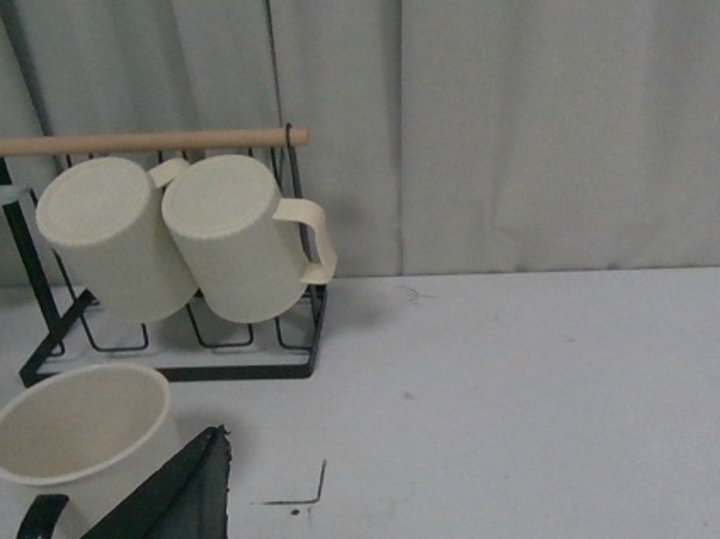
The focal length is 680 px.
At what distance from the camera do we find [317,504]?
0.423 meters

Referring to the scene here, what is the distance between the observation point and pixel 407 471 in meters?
0.440

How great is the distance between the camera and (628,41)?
501 millimetres

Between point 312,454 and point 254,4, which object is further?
point 254,4

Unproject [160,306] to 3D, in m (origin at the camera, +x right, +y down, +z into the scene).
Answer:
(-0.142, 0.027, 0.501)

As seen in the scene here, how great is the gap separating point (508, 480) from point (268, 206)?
0.233m

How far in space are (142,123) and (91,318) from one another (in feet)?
0.583

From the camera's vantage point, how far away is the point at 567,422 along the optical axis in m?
0.468

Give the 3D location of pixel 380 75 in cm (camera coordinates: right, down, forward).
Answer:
(1.6, -15.0, 52.5)

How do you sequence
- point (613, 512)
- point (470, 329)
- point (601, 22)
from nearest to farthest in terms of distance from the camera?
1. point (613, 512)
2. point (601, 22)
3. point (470, 329)

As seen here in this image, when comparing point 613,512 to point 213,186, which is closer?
point 613,512

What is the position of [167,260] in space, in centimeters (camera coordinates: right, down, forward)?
(-13.0, -0.6, 47.5)

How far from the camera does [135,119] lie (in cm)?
55.7

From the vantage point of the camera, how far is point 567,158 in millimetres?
565

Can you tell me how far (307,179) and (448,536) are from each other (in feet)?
1.052

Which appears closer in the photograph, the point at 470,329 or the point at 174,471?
the point at 174,471

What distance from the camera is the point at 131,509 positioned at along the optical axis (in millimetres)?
82

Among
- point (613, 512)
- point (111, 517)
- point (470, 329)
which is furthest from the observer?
point (470, 329)

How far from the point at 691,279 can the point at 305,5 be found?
0.428m

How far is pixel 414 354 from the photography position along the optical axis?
0.552 metres

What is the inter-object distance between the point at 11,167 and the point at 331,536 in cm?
37.7

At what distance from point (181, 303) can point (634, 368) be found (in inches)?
13.74

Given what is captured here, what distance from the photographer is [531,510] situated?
0.403m
